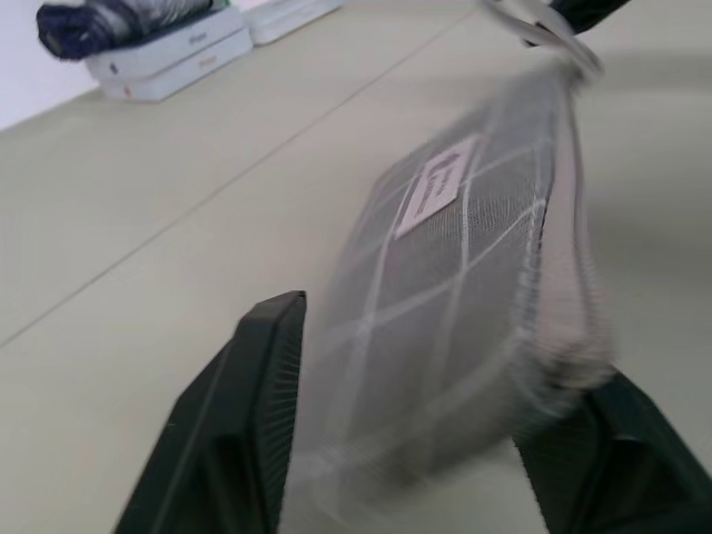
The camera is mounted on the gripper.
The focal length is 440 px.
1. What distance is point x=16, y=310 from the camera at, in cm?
24.4 centimeters.
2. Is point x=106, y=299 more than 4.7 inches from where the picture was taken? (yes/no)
Yes.
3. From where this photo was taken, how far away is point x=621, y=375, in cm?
Its depth is about 7.1 centimeters.
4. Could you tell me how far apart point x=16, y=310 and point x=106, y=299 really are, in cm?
Around 5.6 centimeters, point to point.
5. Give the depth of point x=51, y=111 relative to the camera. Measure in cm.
52.4 centimeters or so.
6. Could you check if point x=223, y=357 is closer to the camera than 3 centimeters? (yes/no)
No.
